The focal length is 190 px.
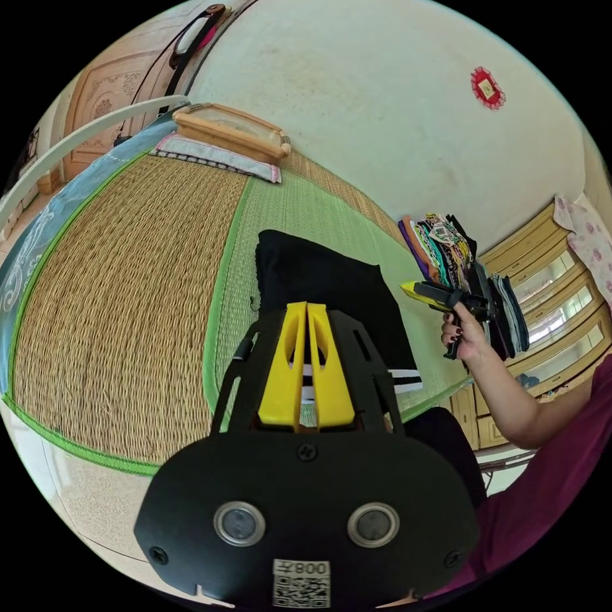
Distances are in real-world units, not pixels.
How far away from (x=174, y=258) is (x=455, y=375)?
1.095 m

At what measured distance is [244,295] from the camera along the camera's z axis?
0.276 meters

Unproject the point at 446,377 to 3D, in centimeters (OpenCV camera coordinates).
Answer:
(57.0, 28.6, 59.6)

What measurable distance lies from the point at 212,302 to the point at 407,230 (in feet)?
4.326

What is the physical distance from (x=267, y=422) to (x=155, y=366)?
7.45 inches

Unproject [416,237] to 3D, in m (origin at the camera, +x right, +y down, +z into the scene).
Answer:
(0.723, -0.457, 1.062)

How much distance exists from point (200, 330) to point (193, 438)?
0.130 meters

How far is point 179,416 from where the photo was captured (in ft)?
0.507

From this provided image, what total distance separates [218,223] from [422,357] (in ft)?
2.193

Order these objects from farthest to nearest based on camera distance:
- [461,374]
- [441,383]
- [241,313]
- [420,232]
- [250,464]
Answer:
[420,232]
[461,374]
[441,383]
[241,313]
[250,464]

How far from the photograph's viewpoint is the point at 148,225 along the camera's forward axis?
0.736ft

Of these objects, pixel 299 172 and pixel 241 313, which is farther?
pixel 299 172

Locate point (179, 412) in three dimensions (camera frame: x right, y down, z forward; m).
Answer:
(-0.140, 0.115, 0.156)

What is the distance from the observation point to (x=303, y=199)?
0.536 metres

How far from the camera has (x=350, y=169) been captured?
2.853ft

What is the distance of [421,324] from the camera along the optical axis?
0.647m

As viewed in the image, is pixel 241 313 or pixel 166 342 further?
pixel 241 313

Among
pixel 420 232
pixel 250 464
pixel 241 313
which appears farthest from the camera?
pixel 420 232

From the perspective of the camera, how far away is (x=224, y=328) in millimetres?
235

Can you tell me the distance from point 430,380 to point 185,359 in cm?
65.7

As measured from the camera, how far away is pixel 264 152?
456 millimetres

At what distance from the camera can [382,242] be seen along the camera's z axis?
78.4 centimetres

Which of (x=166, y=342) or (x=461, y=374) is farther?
(x=461, y=374)
